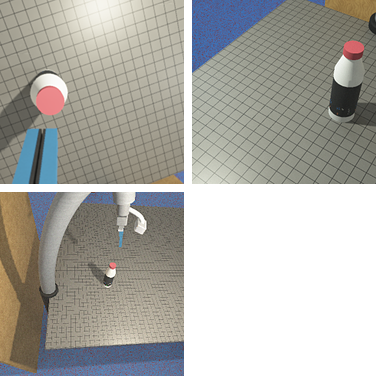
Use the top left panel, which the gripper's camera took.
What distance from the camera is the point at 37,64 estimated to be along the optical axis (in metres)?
0.334

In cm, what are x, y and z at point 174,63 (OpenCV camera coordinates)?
(15.6, -5.4, 40.0)

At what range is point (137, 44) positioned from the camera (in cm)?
37.4

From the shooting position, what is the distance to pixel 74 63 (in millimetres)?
350

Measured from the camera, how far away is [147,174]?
0.433 metres

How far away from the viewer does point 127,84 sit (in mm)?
383

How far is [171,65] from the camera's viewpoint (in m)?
0.399

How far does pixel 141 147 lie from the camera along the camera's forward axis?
41.7 cm

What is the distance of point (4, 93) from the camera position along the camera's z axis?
0.327m

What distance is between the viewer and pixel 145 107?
15.81 inches

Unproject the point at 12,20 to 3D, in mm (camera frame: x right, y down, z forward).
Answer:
(-134, -120, 312)
